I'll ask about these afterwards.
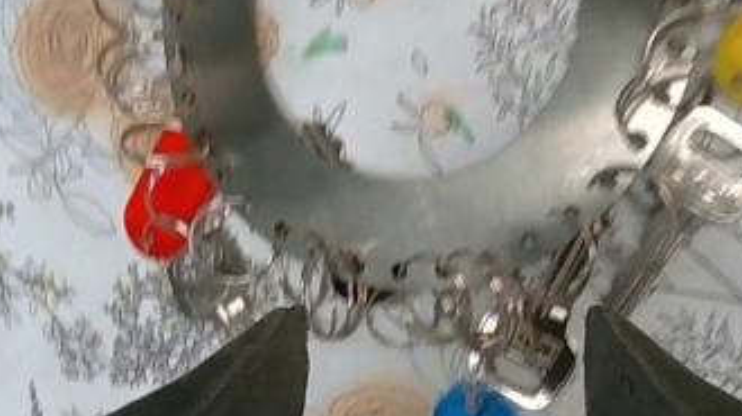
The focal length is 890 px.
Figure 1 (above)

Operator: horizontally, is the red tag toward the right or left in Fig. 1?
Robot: left
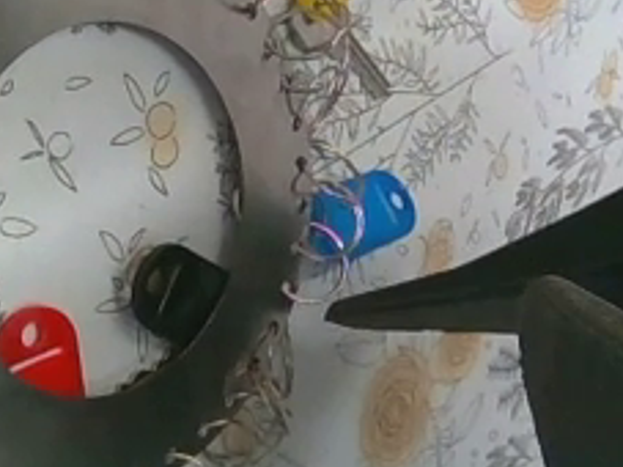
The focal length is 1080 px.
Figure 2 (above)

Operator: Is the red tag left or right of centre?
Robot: left
